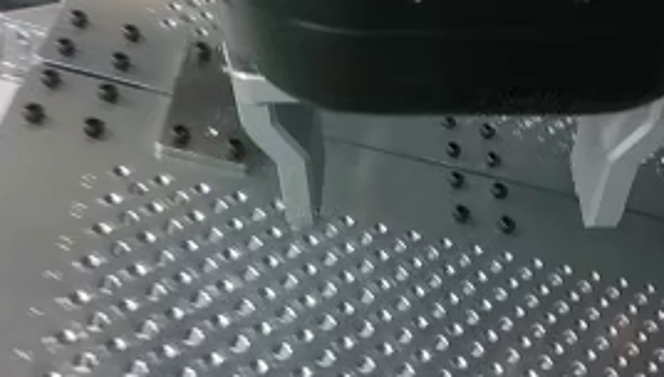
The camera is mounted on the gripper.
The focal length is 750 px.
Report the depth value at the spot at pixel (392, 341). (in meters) 0.370 meters
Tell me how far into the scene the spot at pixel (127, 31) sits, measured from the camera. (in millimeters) 470 millimeters
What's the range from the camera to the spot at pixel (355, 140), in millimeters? 469 millimeters
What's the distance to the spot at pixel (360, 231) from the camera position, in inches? 16.3 inches
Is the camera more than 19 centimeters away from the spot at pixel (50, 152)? yes
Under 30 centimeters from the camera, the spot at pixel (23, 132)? no
